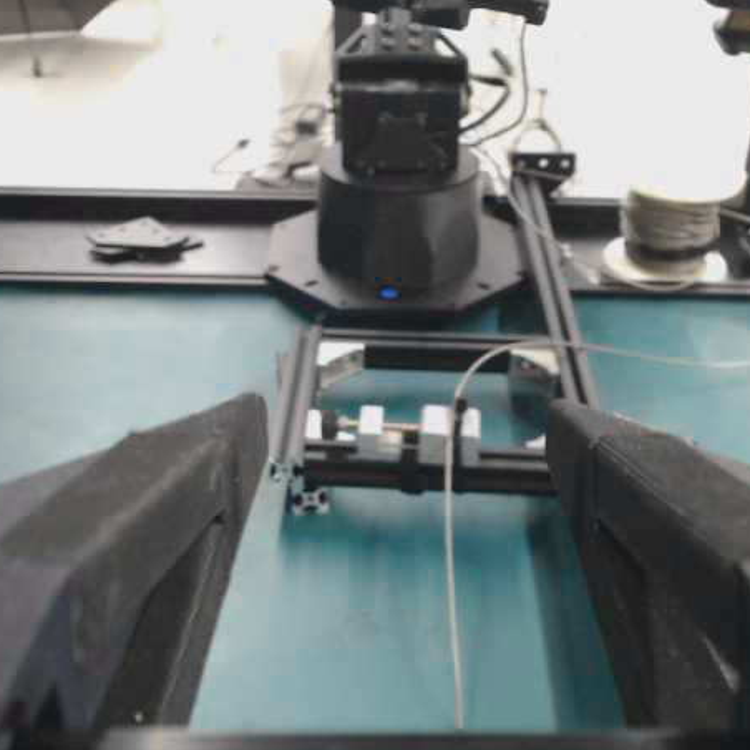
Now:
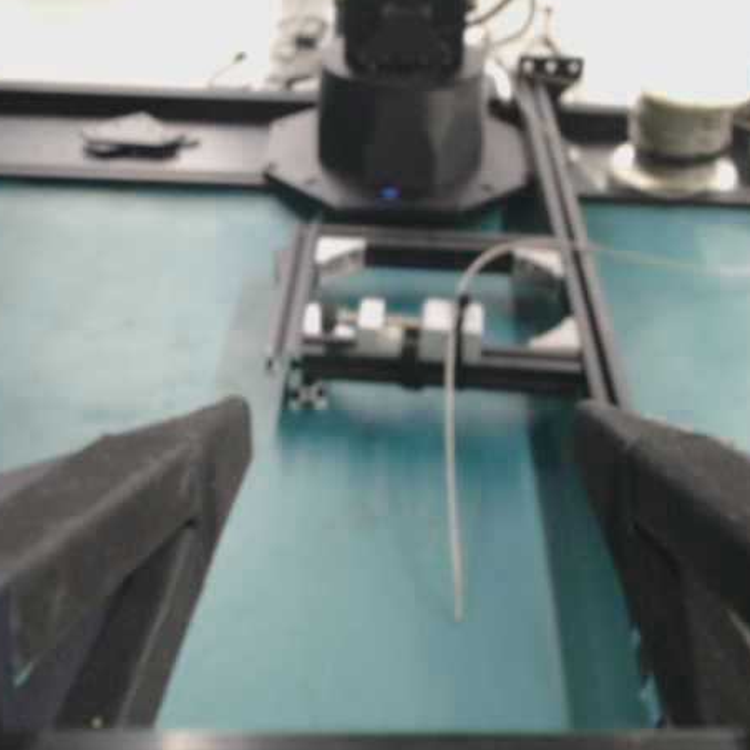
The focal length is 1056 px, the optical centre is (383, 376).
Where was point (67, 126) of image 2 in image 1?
[75, 230]
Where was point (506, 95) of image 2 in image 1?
[501, 191]
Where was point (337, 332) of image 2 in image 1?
[338, 438]
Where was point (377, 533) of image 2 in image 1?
[379, 640]
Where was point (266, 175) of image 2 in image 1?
[267, 276]
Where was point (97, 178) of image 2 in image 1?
[103, 282]
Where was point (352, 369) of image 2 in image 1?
[353, 474]
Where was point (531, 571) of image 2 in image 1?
[532, 677]
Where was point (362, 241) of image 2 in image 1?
[362, 343]
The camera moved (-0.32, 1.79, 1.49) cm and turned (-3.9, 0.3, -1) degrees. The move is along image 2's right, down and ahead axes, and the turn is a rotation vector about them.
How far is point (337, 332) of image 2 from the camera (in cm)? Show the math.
In image 1: (338, 438)
Lens distortion: small
Corrected for the turn = (338, 438) rotated by (3.9, -0.3, 1) degrees = (332, 365)
Parallax in y = 365 - 332 = 33 px
Pixels from centre = 365 - 376 = -11 px
Depth = (focal length * move down - pixels from centre * move ahead) / parallax = (1056 * 1.79 - (-11) * 1.49) / 33 = (1890.24 - (-16.39)) / 33 = 1906.63 / 33 = 57.8 cm
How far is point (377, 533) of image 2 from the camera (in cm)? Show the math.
In image 1: (379, 640)
Lens distortion: small
Corrected for the turn = (379, 640) rotated by (3.9, -0.3, 1) degrees = (370, 565)
Parallax in y = 565 - 533 = 32 px
Pixels from centre = 565 - 376 = 189 px
Depth = (focal length * move down - pixels from centre * move ahead) / parallax = (1056 * 1.79 - 189 * 1.49) / 32 = (1890.24 - 281.61) / 32 = 1608.63 / 32 = 50.3 cm
